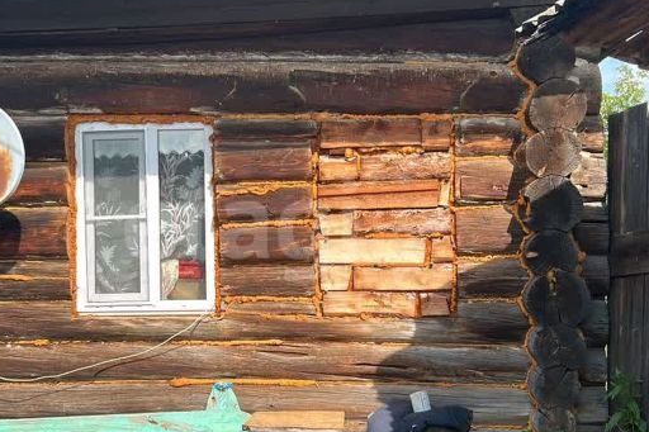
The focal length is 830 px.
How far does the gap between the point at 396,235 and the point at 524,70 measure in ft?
4.45

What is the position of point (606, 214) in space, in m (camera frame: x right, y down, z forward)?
(1.89, -0.01, 5.78)

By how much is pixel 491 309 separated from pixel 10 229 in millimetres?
3360

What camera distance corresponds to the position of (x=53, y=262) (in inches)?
224

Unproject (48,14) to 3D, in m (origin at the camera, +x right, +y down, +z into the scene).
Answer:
(-1.91, -1.40, 5.59)

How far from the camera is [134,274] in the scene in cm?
579

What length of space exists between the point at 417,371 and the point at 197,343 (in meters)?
1.53

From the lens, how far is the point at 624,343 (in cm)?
592

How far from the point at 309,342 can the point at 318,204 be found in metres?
0.96

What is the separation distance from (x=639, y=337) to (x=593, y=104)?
1577mm

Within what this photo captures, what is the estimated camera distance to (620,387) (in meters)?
5.59

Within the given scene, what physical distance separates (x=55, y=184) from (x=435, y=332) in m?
2.82

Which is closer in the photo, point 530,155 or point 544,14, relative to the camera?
point 544,14

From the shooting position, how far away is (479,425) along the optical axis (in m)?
5.64

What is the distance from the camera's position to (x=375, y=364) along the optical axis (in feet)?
18.7

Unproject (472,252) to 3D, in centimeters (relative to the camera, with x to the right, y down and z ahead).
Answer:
(98, 25, 566)

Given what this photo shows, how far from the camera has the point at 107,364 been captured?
18.7 ft

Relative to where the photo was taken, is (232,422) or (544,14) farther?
(232,422)

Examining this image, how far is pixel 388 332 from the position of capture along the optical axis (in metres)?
5.69

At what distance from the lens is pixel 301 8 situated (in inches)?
219
